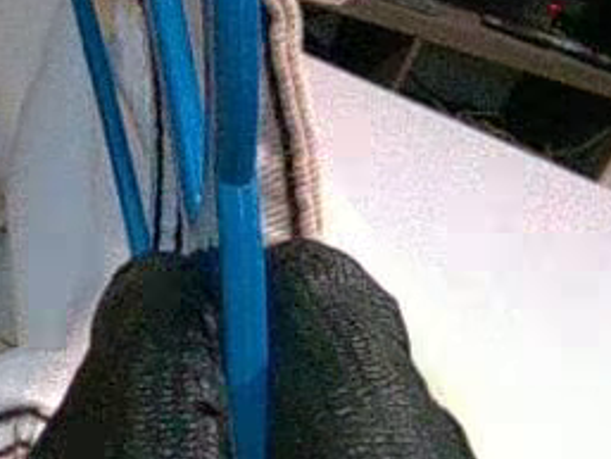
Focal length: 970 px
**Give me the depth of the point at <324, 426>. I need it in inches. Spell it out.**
Three inches

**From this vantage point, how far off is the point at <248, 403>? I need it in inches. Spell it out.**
Three inches

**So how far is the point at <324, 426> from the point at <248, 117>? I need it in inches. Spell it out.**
One inch

